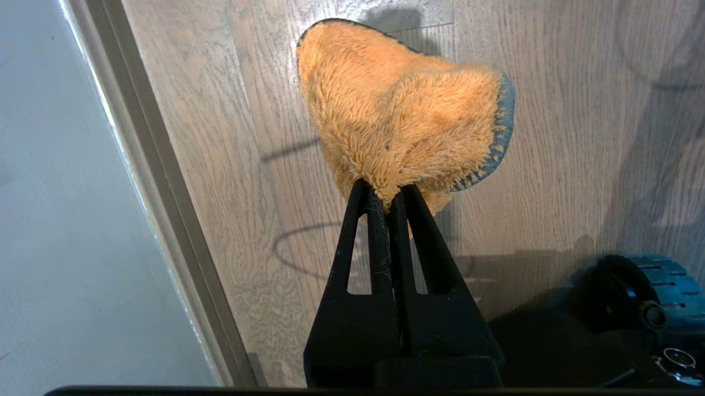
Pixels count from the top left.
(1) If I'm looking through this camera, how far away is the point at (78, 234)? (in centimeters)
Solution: Its depth is about 33.9 centimeters.
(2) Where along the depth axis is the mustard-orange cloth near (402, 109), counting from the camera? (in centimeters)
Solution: That's 12.6 centimeters.
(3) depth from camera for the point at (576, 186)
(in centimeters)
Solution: Estimated at 47.6 centimeters.
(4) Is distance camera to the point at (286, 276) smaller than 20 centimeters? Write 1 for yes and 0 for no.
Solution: 0
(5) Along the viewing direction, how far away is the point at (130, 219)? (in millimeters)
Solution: I'd say 406 millimeters.
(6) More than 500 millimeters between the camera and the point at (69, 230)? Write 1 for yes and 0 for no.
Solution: 0
